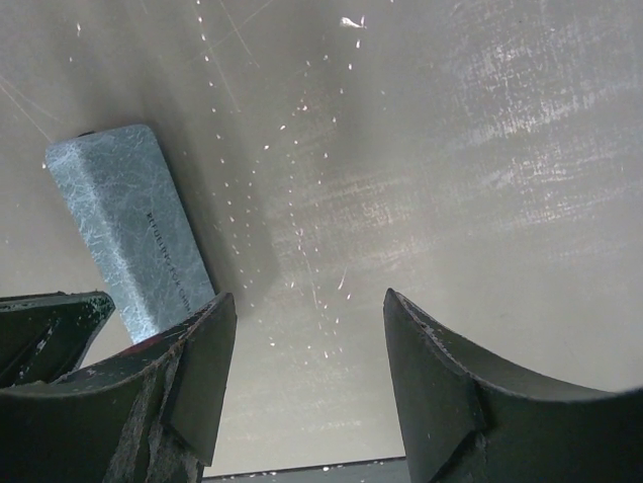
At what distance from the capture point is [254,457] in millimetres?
364

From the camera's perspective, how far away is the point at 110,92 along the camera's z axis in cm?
24.5

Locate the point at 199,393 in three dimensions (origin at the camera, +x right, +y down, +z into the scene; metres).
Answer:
(-0.031, 0.039, 0.101)

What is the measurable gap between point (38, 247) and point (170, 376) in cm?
29.9

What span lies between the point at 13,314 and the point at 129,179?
3.25 inches

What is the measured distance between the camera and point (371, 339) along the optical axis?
284mm

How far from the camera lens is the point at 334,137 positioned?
0.230 meters

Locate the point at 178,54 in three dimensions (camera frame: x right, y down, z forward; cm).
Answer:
(-8.3, -10.8, 22.8)

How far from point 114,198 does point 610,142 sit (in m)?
0.252

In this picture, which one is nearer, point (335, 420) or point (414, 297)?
point (414, 297)

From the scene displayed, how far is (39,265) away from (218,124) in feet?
0.670

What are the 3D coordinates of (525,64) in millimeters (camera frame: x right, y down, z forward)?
(102, -89, 197)

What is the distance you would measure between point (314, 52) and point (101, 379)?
19.4 cm

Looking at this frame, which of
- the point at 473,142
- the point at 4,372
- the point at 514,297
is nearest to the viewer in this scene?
the point at 4,372

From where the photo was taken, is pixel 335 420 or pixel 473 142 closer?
pixel 473 142

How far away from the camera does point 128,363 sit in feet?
0.267

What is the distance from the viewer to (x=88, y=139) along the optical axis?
0.183 metres

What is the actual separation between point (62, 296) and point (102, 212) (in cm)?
6.7

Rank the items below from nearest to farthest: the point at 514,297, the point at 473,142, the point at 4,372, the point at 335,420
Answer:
1. the point at 4,372
2. the point at 473,142
3. the point at 514,297
4. the point at 335,420

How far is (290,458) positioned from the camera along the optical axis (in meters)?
0.355

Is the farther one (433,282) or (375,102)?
(433,282)

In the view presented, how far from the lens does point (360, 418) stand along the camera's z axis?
1.042ft

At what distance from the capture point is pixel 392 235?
9.77 inches
